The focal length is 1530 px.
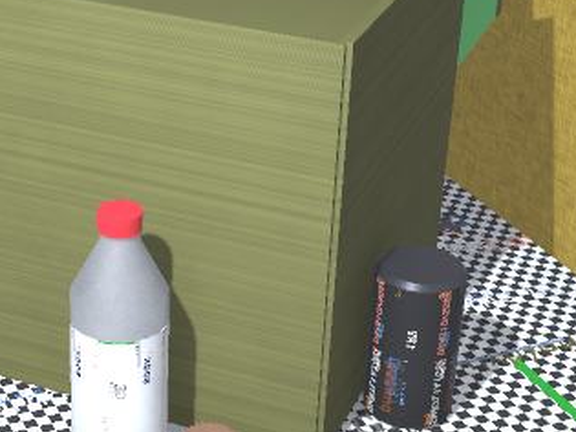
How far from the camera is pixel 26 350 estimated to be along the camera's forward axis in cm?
113.9

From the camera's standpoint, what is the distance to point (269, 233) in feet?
3.347

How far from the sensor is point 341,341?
1073 millimetres

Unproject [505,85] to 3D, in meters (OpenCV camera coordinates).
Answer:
(0.224, -0.135, 1.603)

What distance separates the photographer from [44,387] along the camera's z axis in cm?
114.8

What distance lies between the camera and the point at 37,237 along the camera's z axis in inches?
42.92

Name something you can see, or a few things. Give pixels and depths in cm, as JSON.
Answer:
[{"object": "can", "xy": [414, 335], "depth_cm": 109.0}]

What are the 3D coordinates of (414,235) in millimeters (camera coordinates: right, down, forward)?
(100, 15, 1233)

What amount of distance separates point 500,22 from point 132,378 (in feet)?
2.409

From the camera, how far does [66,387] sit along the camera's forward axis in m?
1.140

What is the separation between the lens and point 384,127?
3.498ft

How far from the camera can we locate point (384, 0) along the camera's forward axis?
3.338 ft
